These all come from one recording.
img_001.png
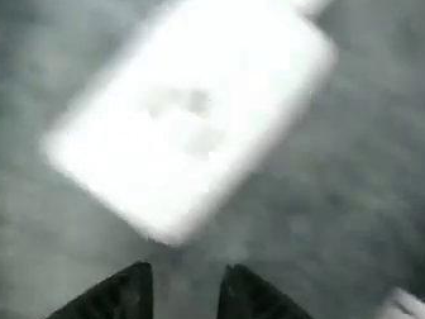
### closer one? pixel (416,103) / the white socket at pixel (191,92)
the white socket at pixel (191,92)

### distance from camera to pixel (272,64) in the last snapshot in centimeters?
10.9 cm

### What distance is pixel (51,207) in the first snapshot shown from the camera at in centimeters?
12.5 cm

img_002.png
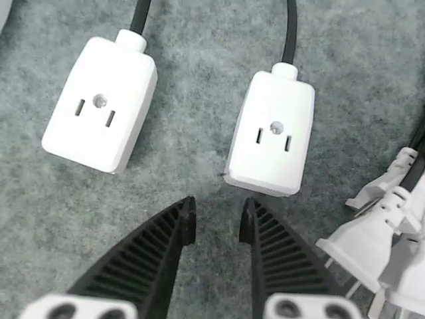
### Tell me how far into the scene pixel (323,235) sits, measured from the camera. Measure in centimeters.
14.5 cm

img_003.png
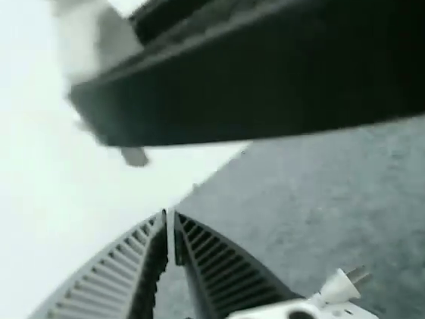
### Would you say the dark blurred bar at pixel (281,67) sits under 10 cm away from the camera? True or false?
true

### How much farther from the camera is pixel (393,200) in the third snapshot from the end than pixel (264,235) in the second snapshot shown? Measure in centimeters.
3.3 cm

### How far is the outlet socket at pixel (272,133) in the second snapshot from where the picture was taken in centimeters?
12.4 cm

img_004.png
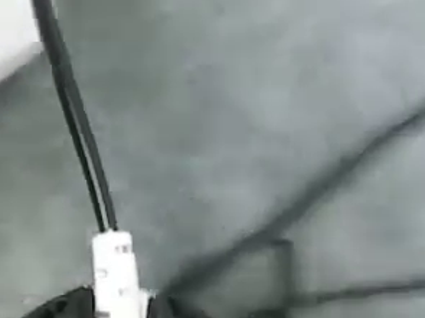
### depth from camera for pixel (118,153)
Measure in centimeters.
16.9 cm

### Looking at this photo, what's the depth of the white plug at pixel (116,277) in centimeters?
12.5 cm

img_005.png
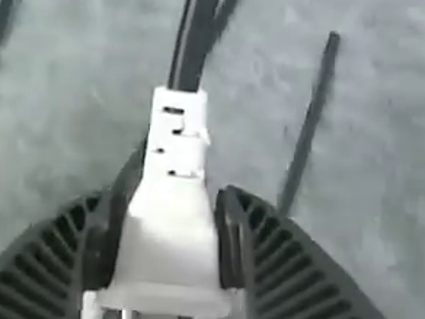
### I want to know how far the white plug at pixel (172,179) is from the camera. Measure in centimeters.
12.6 cm

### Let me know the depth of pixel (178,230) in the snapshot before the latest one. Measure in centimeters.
17.1 cm

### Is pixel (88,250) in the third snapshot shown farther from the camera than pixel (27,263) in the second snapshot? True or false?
true

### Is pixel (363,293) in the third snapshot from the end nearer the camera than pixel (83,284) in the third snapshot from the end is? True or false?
false

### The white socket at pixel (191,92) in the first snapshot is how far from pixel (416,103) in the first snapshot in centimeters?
5.9 cm

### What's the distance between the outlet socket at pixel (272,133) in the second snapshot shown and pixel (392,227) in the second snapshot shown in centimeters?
5.8 cm

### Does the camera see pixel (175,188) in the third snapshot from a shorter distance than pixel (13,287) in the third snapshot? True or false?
false

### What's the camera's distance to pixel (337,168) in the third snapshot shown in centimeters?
48.5 cm

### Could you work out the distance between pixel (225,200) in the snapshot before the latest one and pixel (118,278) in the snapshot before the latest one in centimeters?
5.7 cm

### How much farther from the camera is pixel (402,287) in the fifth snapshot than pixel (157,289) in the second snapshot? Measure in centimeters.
17.1 cm

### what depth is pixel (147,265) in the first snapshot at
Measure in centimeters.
12.7 cm

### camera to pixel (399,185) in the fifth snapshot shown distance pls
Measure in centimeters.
26.4 cm

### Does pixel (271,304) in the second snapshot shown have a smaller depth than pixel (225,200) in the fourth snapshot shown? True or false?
true

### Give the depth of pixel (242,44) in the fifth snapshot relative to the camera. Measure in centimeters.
28.3 cm

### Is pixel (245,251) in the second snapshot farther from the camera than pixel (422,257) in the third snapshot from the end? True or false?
false

